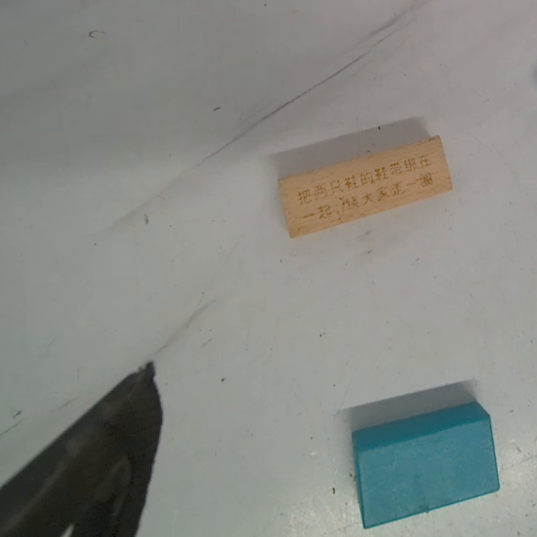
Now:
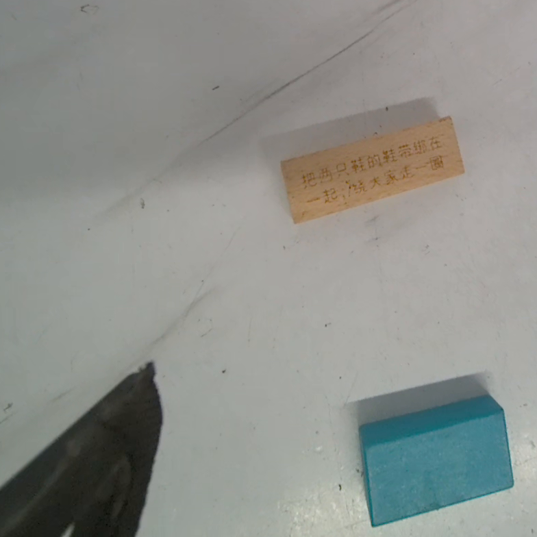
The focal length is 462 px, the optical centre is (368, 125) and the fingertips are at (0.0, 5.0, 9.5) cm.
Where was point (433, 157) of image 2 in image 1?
[422, 175]
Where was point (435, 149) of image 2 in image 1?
[424, 167]
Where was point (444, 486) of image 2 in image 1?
[433, 490]
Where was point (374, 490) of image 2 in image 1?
[366, 494]
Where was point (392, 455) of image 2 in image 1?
[383, 460]
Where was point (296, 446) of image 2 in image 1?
[291, 451]
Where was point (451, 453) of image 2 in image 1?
[440, 457]
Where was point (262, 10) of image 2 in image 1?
[261, 35]
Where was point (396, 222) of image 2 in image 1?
[387, 236]
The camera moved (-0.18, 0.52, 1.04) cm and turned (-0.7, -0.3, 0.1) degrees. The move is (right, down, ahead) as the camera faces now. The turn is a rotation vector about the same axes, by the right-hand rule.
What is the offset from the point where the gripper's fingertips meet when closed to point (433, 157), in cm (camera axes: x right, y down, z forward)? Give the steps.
Match in image 1: (422, 175)
Lens distortion: small, but non-square pixels can throw off triangulation
Estimated depth ≈ 19.4 cm
Right of the camera = (x - centre x) × depth / focal length = (433 - 368) × 19.4 / 462 = 2.7 cm
Down from the camera = (y - centre y) × depth / focal length = (157 - 125) × 19.4 / 462 = 1.3 cm
Offset = (right, down, depth) - fingertips = (2.7, 1.3, 19.4) - (0.0, 5.0, 9.5) = (2.7, -3.7, 9.9) cm
If I closed now, would that point be between the fingertips? no
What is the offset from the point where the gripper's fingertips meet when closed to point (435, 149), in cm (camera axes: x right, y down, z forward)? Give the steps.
Match in image 1: (424, 167)
Lens distortion: small, but non-square pixels can throw off triangulation
Estimated depth ≈ 19.5 cm
Right of the camera = (x - centre x) × depth / focal length = (435 - 368) × 19.5 / 462 = 2.8 cm
Down from the camera = (y - centre y) × depth / focal length = (149 - 125) × 19.5 / 462 = 1.0 cm
Offset = (right, down, depth) - fingertips = (2.8, 1.0, 19.5) - (0.0, 5.0, 9.5) = (2.8, -4.0, 10.0) cm
If I closed now, would that point be between the fingertips? no
